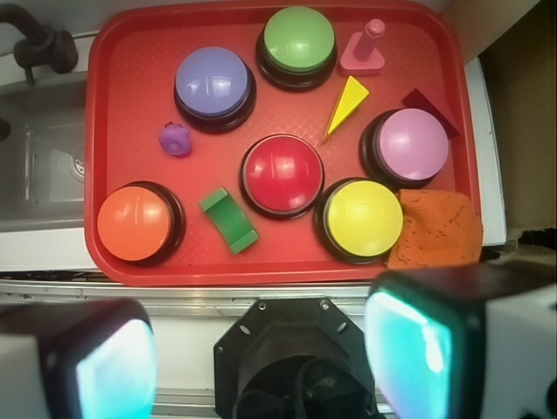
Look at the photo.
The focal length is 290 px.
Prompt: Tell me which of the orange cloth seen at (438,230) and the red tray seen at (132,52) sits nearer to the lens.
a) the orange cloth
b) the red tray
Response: a

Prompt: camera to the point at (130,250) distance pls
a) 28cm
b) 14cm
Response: a

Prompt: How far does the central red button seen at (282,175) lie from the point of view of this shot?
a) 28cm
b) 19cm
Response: a

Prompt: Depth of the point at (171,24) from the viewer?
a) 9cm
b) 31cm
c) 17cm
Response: b

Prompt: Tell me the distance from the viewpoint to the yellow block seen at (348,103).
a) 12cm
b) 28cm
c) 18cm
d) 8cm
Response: b

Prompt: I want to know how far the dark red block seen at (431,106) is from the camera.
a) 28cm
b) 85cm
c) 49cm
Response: a

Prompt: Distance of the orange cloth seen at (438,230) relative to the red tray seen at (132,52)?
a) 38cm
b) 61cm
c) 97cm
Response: a

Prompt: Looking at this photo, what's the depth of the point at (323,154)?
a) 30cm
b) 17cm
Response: a

